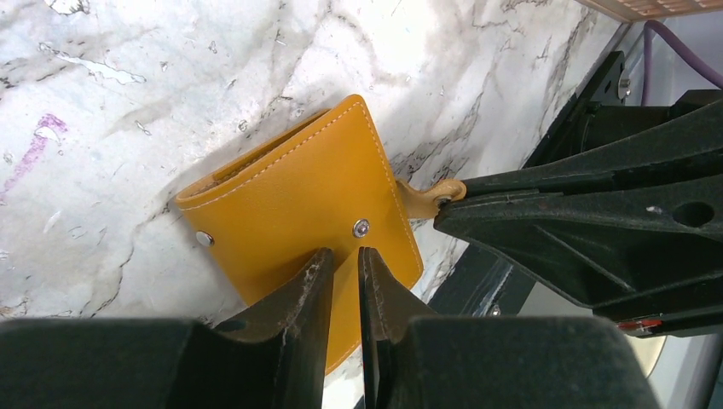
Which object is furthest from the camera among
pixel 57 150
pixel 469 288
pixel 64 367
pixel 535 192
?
pixel 469 288

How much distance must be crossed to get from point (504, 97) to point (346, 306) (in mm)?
175

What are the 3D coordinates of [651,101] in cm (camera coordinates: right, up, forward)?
(37.0, 13.8, 47.1)

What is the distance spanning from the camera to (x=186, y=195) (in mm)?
121

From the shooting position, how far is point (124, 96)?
0.11m

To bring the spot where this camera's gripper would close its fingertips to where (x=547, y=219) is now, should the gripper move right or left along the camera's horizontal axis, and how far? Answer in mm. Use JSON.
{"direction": "right", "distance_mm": 74}

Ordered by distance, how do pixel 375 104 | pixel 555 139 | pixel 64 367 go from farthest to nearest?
pixel 555 139
pixel 375 104
pixel 64 367

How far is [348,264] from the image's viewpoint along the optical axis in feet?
0.52

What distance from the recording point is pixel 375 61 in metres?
0.17

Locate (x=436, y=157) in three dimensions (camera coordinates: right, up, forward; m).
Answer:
(0.040, 0.029, 0.211)

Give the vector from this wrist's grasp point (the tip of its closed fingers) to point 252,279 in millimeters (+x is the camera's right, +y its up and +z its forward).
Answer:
(-33, -7, -16)

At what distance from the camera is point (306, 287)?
9.9 centimetres

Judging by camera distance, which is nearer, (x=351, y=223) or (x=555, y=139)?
(x=351, y=223)

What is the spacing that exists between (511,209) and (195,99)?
0.380ft

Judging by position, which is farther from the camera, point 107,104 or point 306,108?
point 306,108

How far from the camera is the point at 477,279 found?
27.3 cm

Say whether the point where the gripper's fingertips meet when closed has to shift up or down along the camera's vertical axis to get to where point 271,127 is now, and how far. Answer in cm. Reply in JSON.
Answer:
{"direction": "up", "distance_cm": 5.0}

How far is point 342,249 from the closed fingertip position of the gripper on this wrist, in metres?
0.005

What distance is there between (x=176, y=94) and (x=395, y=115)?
100 mm

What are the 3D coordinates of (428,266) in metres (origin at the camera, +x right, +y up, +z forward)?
(0.039, -0.036, 0.229)

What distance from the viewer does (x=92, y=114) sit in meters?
0.10

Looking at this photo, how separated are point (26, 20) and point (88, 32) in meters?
0.01

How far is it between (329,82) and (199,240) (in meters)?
0.08

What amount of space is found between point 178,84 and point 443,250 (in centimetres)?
17.6

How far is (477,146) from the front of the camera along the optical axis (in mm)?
236

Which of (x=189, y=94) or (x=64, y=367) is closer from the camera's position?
(x=64, y=367)

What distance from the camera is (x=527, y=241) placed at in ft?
0.49
